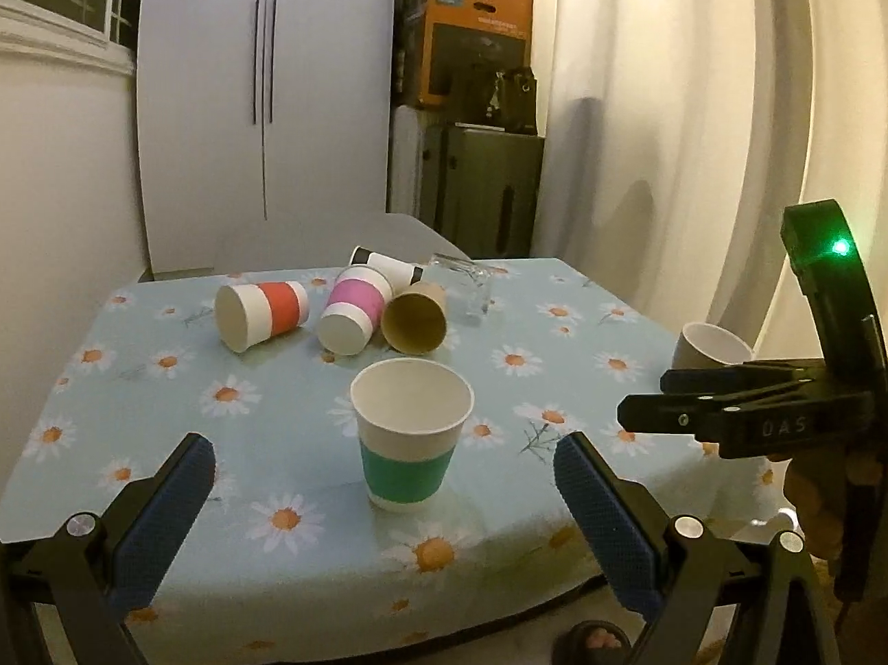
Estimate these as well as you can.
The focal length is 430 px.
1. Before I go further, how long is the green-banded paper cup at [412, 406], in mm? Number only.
96
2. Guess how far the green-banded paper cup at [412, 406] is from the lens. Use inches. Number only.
11.1
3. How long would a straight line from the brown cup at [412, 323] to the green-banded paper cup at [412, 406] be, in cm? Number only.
19.4
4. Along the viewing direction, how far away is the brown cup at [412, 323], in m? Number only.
0.467
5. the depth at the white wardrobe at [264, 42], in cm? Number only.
128.4
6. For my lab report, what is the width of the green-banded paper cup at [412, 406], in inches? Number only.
2.4
